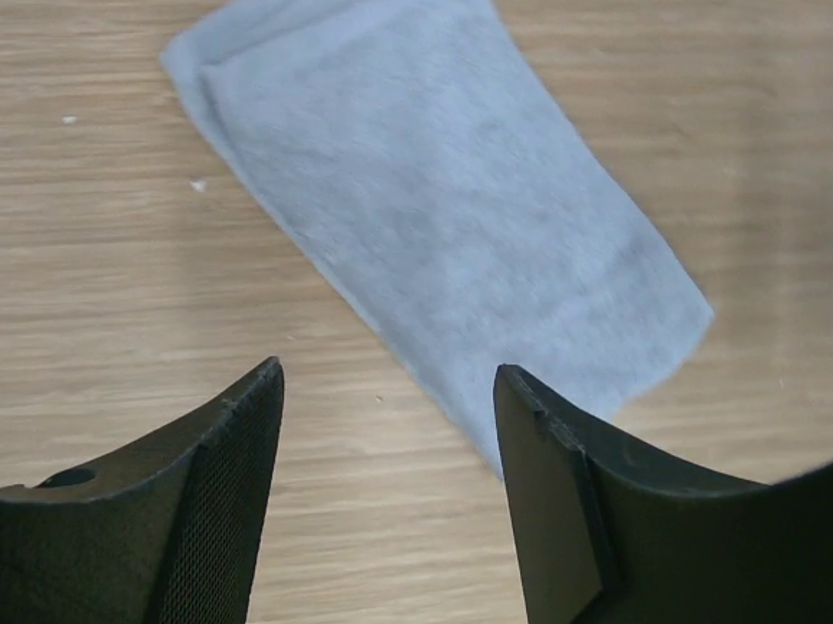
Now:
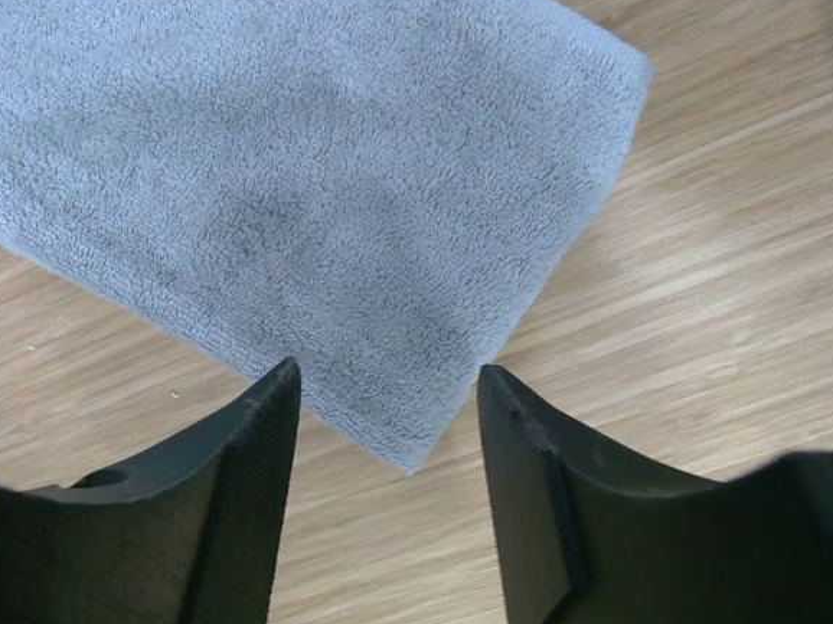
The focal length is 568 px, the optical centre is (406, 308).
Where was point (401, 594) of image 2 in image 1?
[470, 575]
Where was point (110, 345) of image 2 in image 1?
[349, 353]
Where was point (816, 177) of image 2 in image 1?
[768, 387]
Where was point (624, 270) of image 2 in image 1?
[667, 405]
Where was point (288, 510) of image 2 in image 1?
[420, 499]
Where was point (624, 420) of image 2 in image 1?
hidden
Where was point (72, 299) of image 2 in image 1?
[338, 314]
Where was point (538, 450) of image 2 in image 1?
on the gripper
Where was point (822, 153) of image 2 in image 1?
[773, 375]
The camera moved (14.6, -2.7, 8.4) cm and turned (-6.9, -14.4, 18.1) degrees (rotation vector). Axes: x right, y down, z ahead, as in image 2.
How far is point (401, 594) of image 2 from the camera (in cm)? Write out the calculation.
Match in image 1: (470, 575)
Lens distortion: small
Corrected for the turn = (470, 575) rotated by (6.9, 14.4, -18.1) degrees = (687, 457)
Disparity in x = 687 - 401 = 286 px
Pixels from centre = 687 - 406 = 281 px
Depth = (focal length * move right - pixels from centre * move ahead) / disparity = (568 * 14.6 - 281 * 8.4) / 286 = (8292.8 - 2360.4) / 286 = 5932.4 / 286 = 20.7 cm
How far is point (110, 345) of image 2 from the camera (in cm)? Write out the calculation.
Match in image 1: (349, 353)
Lens distortion: small
Corrected for the turn = (349, 353) rotated by (6.9, 14.4, -18.1) degrees = (496, 278)
Disparity in x = 496 - 110 = 386 px
Pixels from centre = 496 - 406 = 90 px
Depth = (focal length * move right - pixels from centre * move ahead) / disparity = (568 * 14.6 - 90 * 8.4) / 386 = (8292.8 - 756) / 386 = 7536.8 / 386 = 19.5 cm
